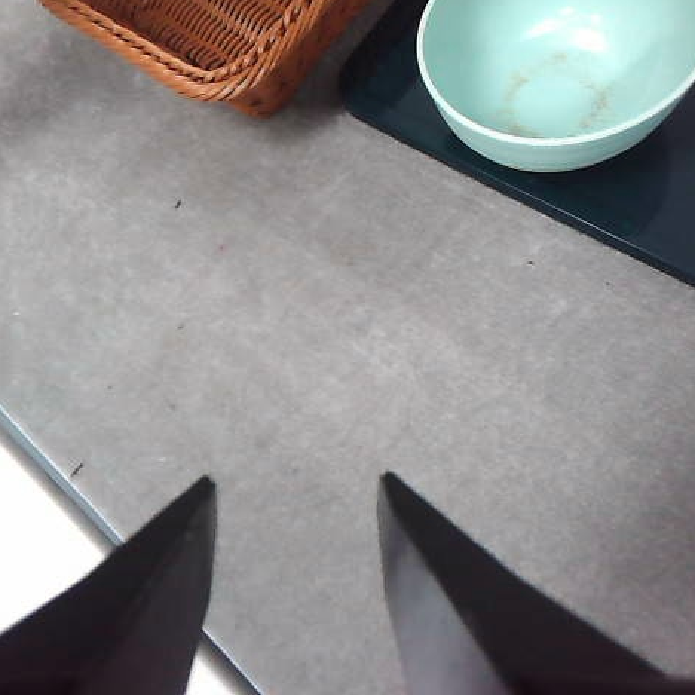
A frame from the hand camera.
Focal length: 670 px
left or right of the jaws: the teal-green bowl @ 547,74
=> I'd say right.
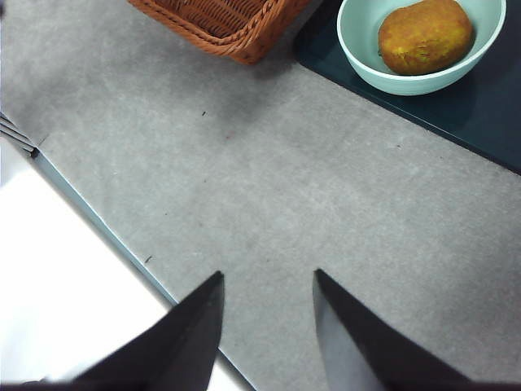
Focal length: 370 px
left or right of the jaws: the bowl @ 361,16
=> I'd say right.
